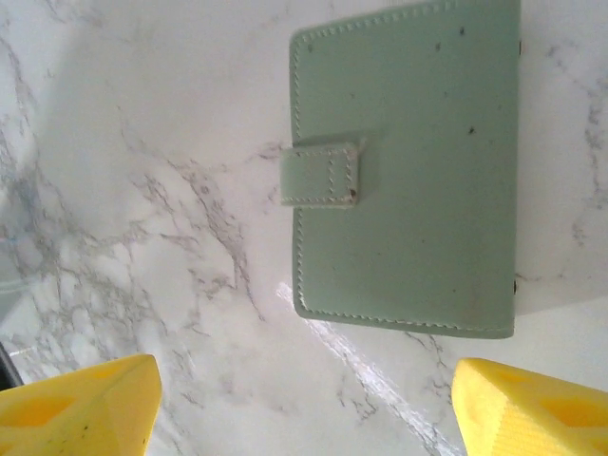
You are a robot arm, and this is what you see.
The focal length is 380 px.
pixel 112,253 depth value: 23.1 cm
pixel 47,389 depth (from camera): 7.2 cm
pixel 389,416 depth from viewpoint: 14.9 cm
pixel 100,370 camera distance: 8.1 cm
